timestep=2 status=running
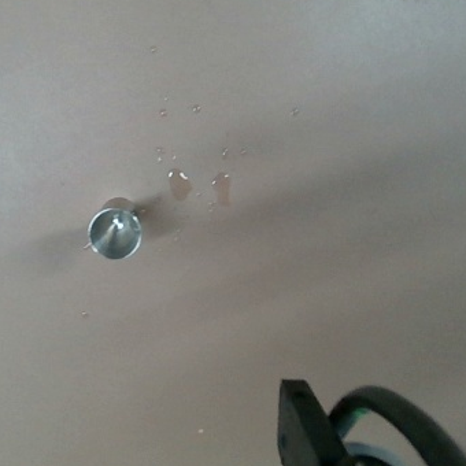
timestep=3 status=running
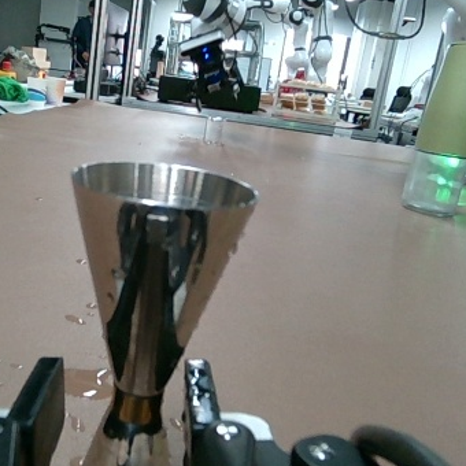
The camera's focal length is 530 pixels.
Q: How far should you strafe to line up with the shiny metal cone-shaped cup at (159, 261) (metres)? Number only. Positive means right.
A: 0.011
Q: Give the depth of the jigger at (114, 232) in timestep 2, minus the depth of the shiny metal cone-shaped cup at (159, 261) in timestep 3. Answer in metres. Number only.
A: 0.394
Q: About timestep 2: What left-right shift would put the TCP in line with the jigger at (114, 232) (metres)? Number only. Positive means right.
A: -0.030
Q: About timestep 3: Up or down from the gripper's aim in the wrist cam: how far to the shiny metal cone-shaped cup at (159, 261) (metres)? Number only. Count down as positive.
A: -0.055
